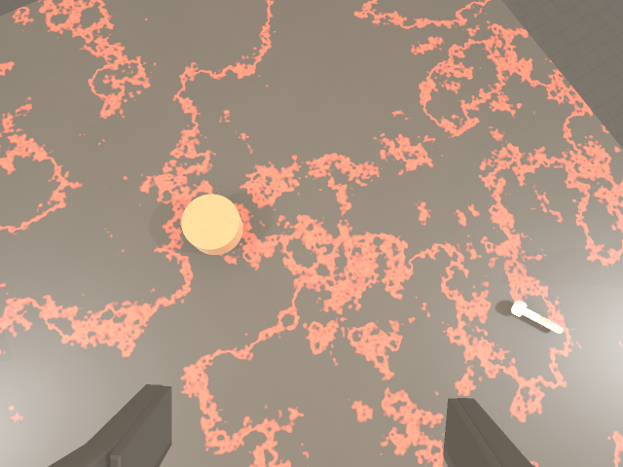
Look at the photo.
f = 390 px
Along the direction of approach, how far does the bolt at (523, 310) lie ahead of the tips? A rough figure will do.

18 cm.

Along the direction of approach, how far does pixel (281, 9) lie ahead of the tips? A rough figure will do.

26 cm.

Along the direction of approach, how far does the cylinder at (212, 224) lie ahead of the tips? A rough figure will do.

17 cm.

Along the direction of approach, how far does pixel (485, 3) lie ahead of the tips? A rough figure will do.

28 cm.

